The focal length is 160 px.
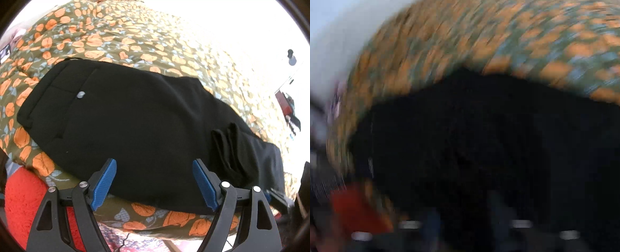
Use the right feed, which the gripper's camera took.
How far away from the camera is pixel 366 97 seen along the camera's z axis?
0.468 m

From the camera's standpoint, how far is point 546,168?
0.111 meters

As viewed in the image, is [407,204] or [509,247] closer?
[509,247]

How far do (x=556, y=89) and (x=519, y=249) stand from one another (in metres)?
0.150

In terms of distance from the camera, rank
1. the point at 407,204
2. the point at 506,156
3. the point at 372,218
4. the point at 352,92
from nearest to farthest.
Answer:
the point at 506,156 < the point at 407,204 < the point at 372,218 < the point at 352,92

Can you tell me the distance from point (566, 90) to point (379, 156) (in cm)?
26.6

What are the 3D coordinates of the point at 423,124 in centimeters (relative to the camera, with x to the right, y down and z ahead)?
(-5.4, -0.3, 21.1)

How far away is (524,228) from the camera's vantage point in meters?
0.066

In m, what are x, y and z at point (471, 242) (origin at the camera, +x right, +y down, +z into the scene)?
(0.005, 0.090, 0.105)

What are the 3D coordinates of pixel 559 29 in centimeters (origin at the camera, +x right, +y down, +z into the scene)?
(17.2, -18.8, 23.0)

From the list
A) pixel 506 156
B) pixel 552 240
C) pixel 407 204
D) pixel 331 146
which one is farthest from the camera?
pixel 331 146

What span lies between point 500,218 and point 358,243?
77 mm

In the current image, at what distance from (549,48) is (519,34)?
0.095 meters

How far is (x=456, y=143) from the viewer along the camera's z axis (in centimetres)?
16.8

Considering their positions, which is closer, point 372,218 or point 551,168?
point 551,168

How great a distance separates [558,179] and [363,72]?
2.381 ft

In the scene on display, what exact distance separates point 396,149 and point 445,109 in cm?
8.7

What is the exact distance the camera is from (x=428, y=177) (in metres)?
0.162

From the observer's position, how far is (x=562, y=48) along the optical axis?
0.628 feet

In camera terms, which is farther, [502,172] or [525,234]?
[502,172]

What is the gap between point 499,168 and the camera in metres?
0.131

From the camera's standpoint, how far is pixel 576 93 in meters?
0.136

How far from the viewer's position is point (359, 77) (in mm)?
556
